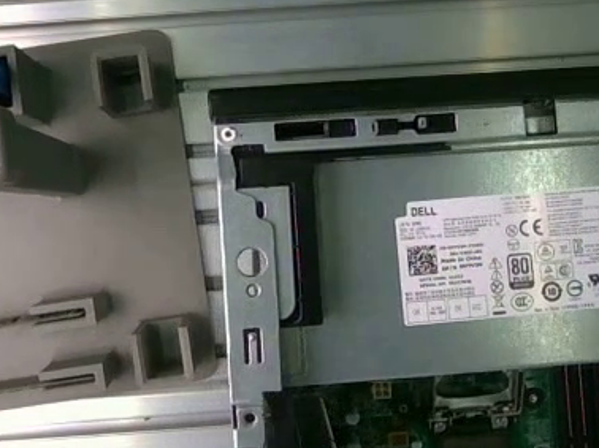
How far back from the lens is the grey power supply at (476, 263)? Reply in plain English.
That's 22.4 centimetres.
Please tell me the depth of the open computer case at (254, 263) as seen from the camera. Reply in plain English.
About 20.3 centimetres.
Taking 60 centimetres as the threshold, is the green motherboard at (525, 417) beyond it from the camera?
No
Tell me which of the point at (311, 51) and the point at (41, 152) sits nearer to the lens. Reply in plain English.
The point at (41, 152) sits closer.
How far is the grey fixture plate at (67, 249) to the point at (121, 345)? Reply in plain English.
Close to 6.4 centimetres.
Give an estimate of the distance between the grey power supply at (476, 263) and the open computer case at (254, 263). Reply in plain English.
They're about 7.9 centimetres apart.
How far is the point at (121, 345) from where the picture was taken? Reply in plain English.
The depth is 36.3 centimetres.
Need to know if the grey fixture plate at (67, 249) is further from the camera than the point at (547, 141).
Yes
